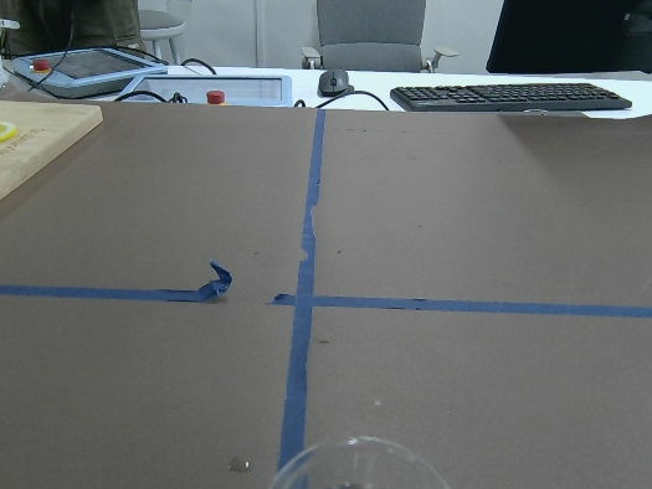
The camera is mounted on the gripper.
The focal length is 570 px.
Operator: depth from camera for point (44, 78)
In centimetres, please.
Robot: It's roughly 105 cm from the lens.
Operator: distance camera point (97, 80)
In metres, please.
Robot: Approximately 1.05 m.
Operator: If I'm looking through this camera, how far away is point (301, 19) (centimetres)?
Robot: Point (301, 19) sits about 243 cm away.
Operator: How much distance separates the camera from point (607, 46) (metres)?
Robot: Point (607, 46) sits about 0.75 m away.
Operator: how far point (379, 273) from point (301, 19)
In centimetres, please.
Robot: I get 229 cm.
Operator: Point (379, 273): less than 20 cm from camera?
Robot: No
